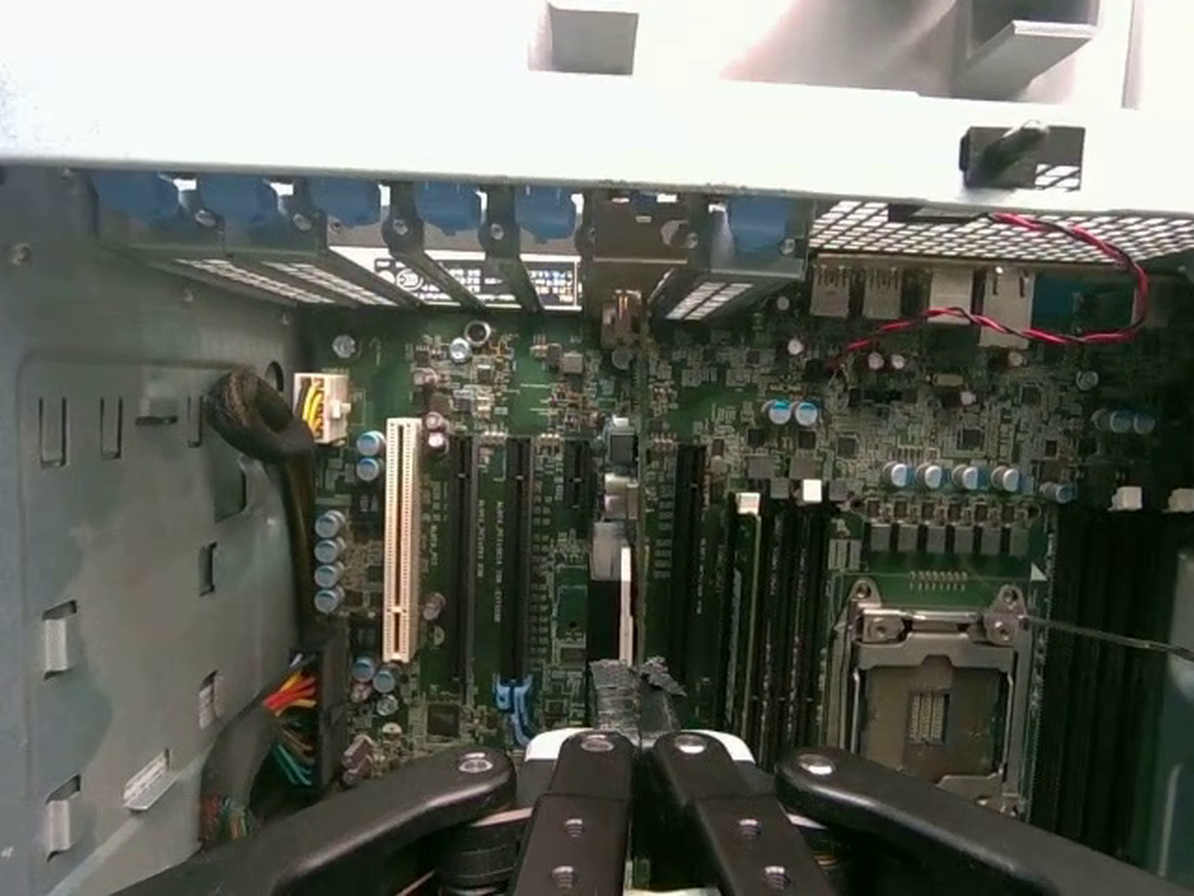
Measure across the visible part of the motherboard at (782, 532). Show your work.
Real size: about 27.2 cm
Edge pixels: (318, 516), (1057, 542)
Size in pixels = sqrt((1057 - 318)^2 + (542 - 516)^2) = 739 px
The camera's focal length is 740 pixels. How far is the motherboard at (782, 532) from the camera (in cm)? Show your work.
Depth = focal length * real size / size in pixels = 740 * 27.2 / 739 = 27.2 cm
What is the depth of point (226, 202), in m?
0.142
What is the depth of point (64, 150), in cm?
11.1
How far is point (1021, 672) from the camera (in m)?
0.275
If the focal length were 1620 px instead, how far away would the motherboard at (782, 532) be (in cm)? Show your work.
Depth = focal length * real size / size in pixels = 1620 * 27.2 / 739 = 59.6 cm
